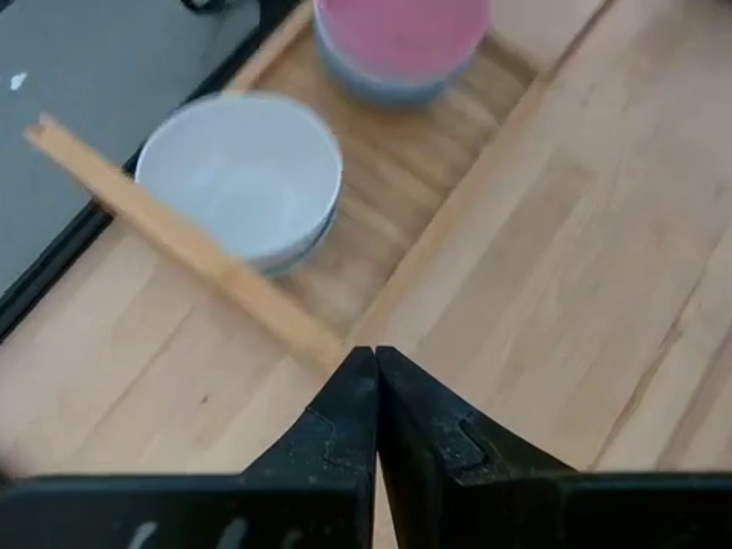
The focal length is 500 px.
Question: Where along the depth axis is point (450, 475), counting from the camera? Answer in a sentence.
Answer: The camera is 2.3 inches from point (450, 475).

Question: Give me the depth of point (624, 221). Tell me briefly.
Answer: Roughly 20.2 inches.

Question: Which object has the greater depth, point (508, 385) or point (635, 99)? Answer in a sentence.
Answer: That's point (635, 99).

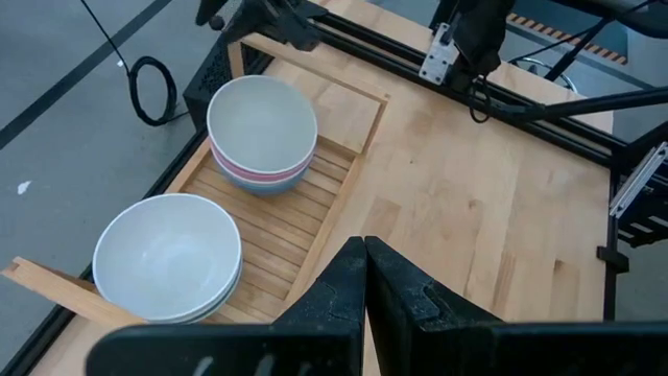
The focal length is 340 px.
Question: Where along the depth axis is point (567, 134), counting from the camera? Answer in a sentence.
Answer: The camera is 27.8 inches from point (567, 134).

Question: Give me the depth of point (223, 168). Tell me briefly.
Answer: Roughly 17.9 inches.

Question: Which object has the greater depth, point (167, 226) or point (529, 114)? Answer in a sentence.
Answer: That's point (529, 114).

